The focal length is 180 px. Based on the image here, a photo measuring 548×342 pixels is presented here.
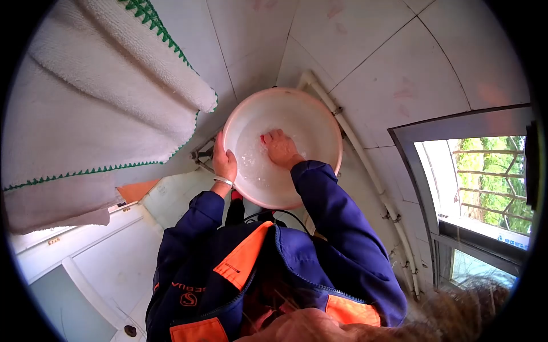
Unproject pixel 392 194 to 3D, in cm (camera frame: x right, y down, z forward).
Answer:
(39.1, 9.1, 45.9)

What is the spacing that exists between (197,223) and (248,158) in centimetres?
25.8

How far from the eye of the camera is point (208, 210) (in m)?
0.38

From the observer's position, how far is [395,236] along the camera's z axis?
1.883 feet

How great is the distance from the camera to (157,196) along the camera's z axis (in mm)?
1229

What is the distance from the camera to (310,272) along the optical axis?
0.21 metres

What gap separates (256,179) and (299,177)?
15.3 cm

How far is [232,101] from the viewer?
603mm

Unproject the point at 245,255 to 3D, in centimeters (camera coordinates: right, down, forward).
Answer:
(-3.3, 11.9, 21.1)

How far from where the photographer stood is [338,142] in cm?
46.8

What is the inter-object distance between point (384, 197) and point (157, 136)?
2.101 ft

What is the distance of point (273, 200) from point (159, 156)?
0.33 metres

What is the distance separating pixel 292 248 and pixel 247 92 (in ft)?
1.90

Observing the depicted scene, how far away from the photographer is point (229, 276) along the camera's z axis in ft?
0.58

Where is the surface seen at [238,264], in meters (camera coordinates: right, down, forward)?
(-0.041, 0.125, 0.196)

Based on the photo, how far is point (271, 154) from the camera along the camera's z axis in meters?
0.53

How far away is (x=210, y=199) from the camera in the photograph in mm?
389
